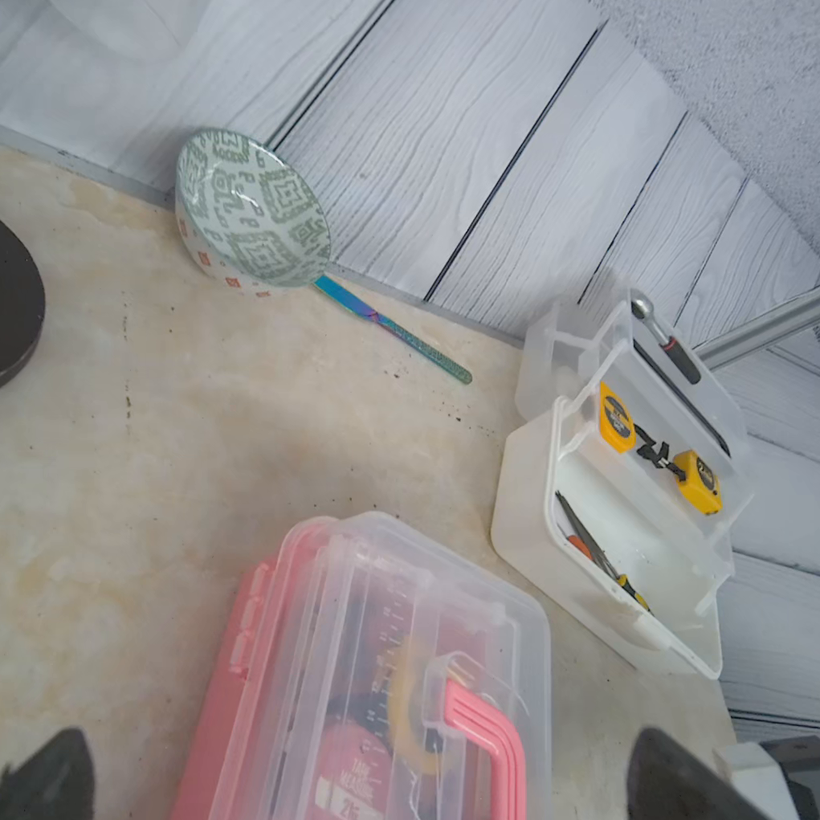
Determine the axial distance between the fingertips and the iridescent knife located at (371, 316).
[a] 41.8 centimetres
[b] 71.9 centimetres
[a] 41.8 centimetres
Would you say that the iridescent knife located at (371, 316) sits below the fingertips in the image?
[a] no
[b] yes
[a] no
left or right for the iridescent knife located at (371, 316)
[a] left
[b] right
[b] right
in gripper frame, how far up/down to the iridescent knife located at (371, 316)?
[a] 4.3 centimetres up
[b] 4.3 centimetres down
[b] 4.3 centimetres down
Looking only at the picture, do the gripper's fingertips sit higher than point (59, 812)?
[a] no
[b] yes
[b] yes
